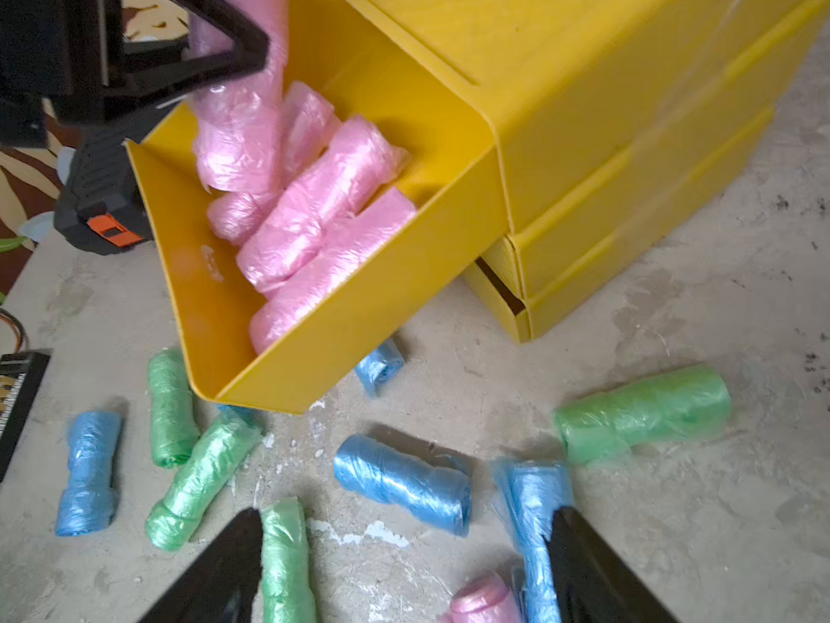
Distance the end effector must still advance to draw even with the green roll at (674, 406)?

13.6 cm.

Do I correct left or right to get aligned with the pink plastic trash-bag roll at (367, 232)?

Left.

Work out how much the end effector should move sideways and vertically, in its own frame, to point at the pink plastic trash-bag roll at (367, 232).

1.8 cm to the left, then 2.9 cm up.

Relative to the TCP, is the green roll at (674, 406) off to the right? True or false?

True.

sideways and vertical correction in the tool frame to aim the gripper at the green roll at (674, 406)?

16.5 cm to the right, then 8.0 cm down.

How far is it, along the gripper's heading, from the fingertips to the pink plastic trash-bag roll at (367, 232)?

11.9 cm.

